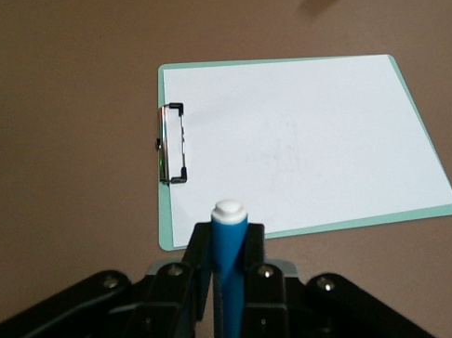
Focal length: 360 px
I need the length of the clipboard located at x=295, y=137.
309 millimeters.
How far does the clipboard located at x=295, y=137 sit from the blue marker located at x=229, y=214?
262 millimeters.
